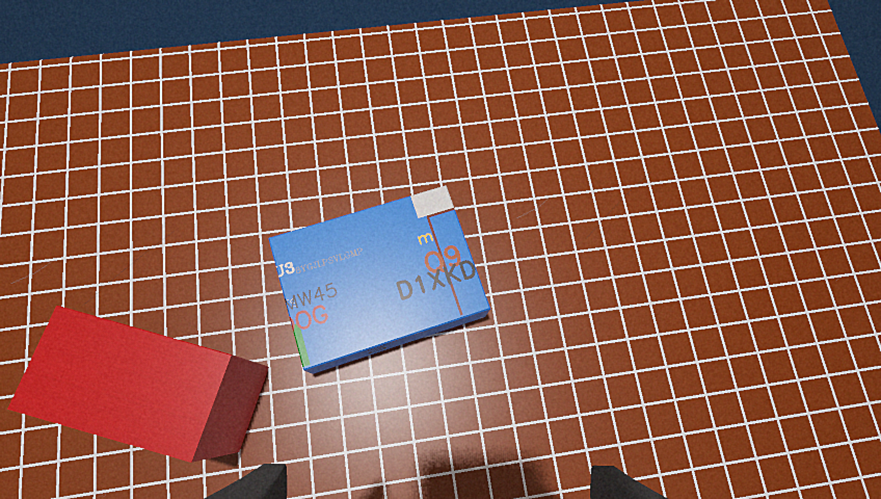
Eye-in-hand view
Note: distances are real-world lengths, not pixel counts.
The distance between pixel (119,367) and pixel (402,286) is 14.7 centimeters.
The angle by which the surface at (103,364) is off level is 0°.
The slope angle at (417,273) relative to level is 0°.
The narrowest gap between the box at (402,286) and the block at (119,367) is 2.4 centimeters.
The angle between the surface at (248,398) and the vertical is 0°.
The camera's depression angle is 74°.
